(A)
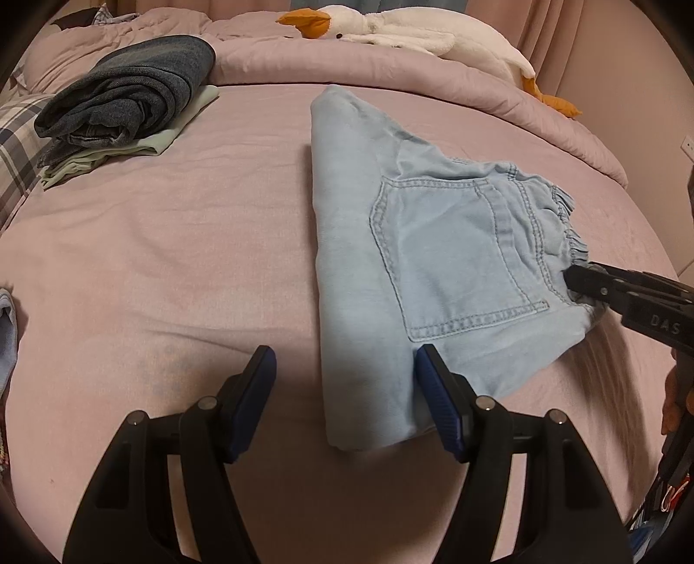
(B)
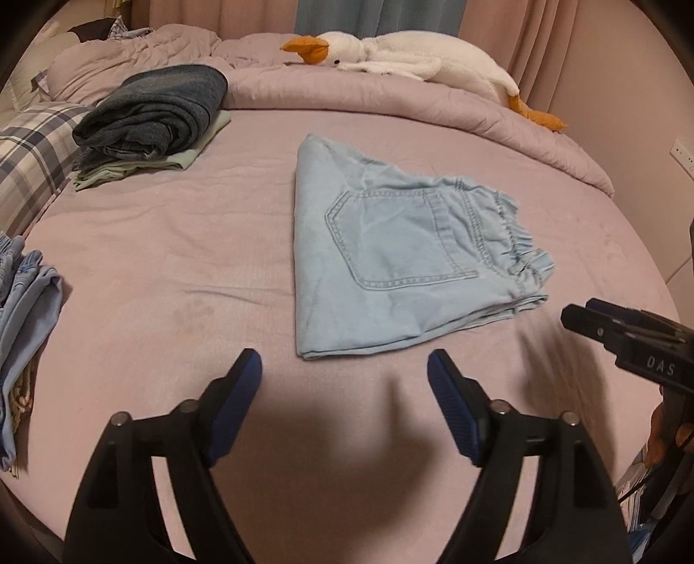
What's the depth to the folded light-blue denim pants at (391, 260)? Somewhere near 18.9 cm.
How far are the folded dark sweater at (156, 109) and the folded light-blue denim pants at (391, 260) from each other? About 31.7 cm, straight-line.
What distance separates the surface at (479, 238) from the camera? It's roughly 22.0 cm from the lens.
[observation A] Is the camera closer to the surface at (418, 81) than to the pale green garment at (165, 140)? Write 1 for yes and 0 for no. 0
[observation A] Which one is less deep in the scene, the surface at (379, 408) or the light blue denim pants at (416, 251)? The surface at (379, 408) is nearer.
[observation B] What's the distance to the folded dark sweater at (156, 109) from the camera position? Estimated at 20.3 cm.
